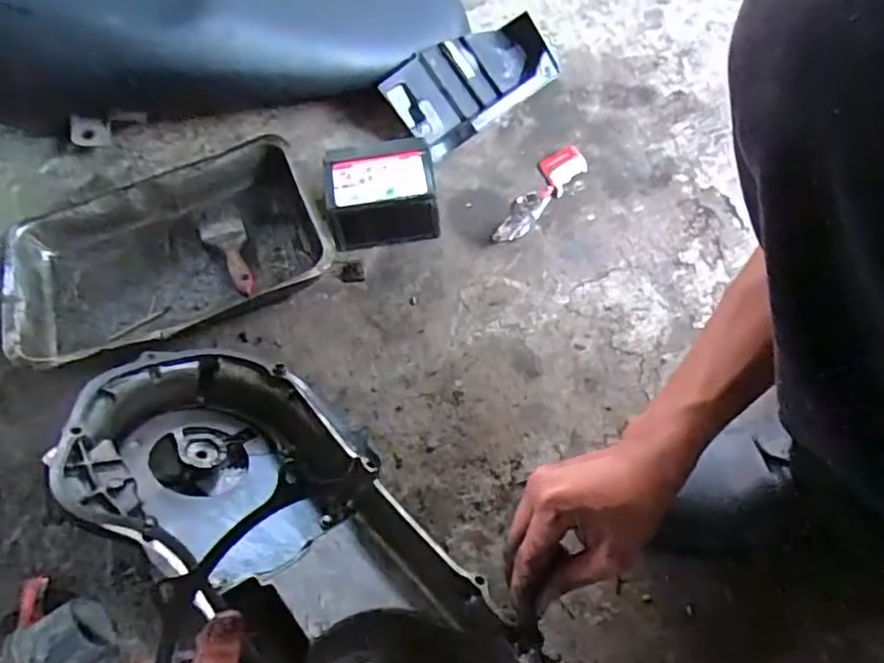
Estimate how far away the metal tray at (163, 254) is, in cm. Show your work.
Opposite edges: (0, 324), (316, 208)
True span ~ 34.8 cm
Span in the image = sqrt((316 - 0)**2 + (324 - 208)**2) = 337 px
Focal length ~ 640 px
Depth = focal length * true span / span in the image = 640 * 34.8 / 337 = 66.1 cm
